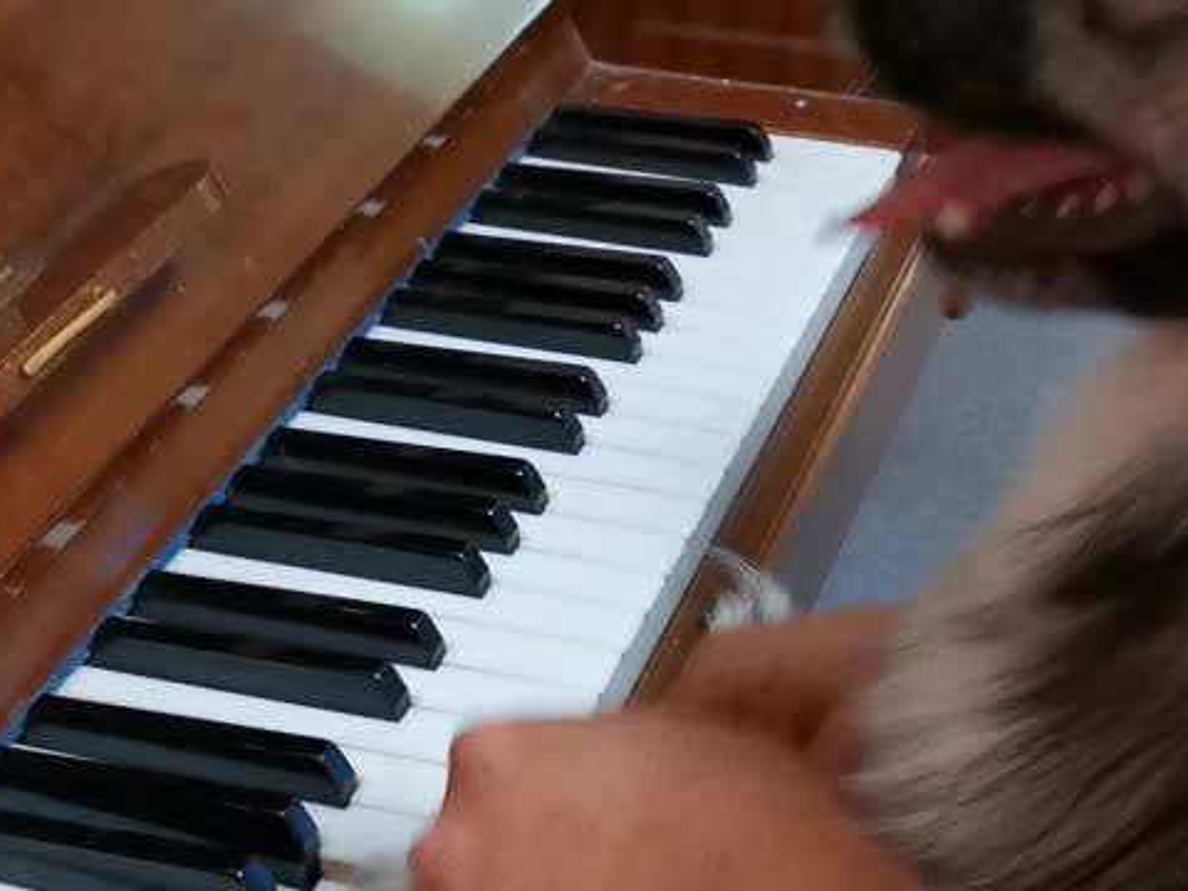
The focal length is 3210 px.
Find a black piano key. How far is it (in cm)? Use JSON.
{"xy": [194, 748], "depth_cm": 84.6}
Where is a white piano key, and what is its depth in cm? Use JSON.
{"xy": [439, 605], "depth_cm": 90.6}
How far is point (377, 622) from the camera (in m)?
0.886
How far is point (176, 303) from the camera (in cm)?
91.3
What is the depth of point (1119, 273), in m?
0.685
